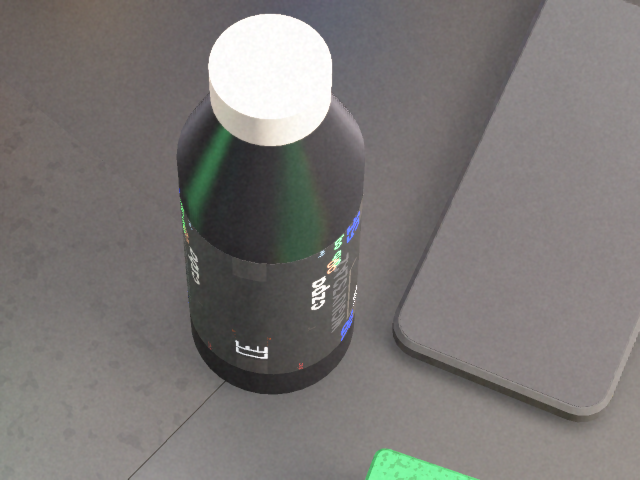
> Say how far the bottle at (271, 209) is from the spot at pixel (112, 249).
Around 0.127 meters.
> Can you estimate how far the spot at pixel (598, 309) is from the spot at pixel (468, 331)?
The distance is about 0.040 meters.
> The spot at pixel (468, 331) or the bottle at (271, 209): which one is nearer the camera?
The bottle at (271, 209) is closest.
